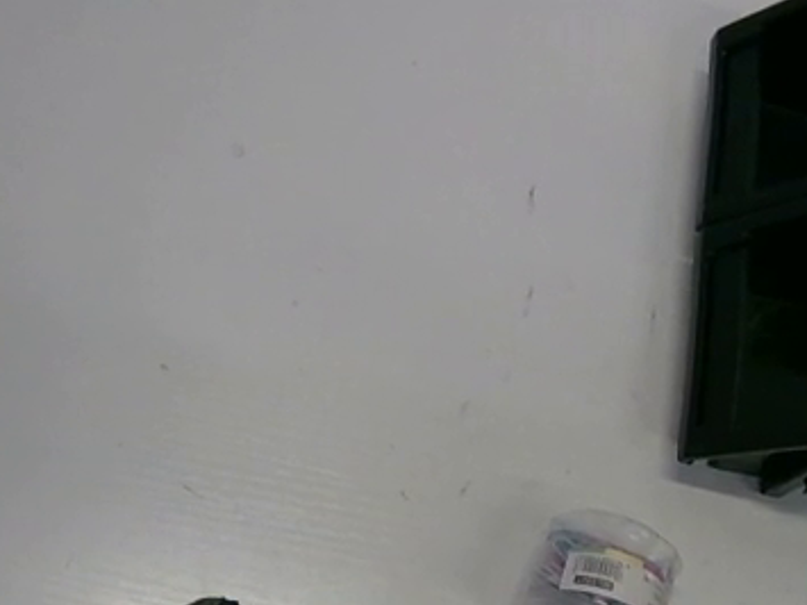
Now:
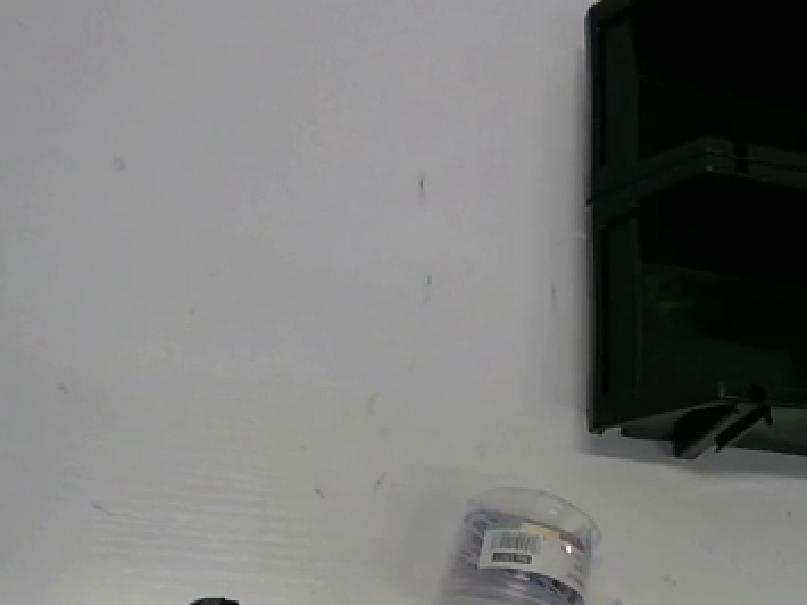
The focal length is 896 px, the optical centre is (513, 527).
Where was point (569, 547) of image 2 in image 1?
[651, 576]
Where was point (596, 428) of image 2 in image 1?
[686, 458]
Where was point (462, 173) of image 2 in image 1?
[573, 187]
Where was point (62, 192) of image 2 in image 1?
[182, 173]
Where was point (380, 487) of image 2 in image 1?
[464, 495]
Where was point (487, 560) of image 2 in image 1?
[568, 582]
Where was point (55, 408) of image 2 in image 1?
[156, 386]
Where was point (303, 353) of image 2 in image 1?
[401, 354]
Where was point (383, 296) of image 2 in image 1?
[484, 304]
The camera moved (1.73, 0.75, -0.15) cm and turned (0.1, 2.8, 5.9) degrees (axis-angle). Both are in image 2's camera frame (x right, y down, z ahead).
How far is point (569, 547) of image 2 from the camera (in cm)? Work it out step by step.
In image 1: (651, 576)
Lens distortion: small
Without the rotation = (651, 576) rotated by (-0.1, -2.8, -5.9) degrees = (611, 565)
Shift in x = 611 - 569 = 42 px
Pixels from centre = 611 - 513 = 98 px
Depth = (focal length × move right - pixels from centre × move ahead) / shift = (896 × 1.73 - 98 × (-0.15)) / 42 = (1550.08 - (-14.7)) / 42 = 1564.78 / 42 = 37.3 cm
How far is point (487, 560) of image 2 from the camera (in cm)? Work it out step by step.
In image 1: (568, 582)
Lens distortion: small
Without the rotation = (568, 582) rotated by (-0.1, -2.8, -5.9) degrees = (530, 580)
Shift in x = 530 - 487 = 43 px
Pixels from centre = 530 - 513 = 17 px
Depth = (focal length × move right - pixels from centre × move ahead) / shift = (896 × 1.73 - 17 × (-0.15)) / 43 = (1550.08 - (-2.55)) / 43 = 1552.63 / 43 = 36.1 cm
